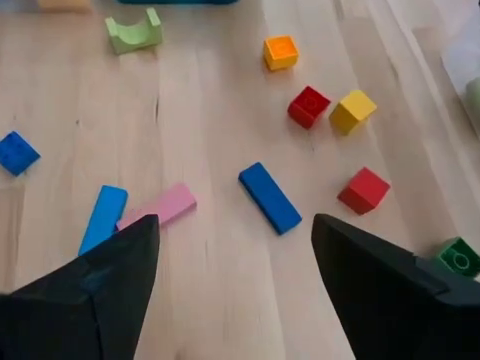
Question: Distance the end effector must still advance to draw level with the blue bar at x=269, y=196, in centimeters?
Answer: Looks like 19.2 centimeters.

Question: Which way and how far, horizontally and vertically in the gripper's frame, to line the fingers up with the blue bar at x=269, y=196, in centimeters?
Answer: Go 5.2 centimeters to the right and 7.0 centimeters down.

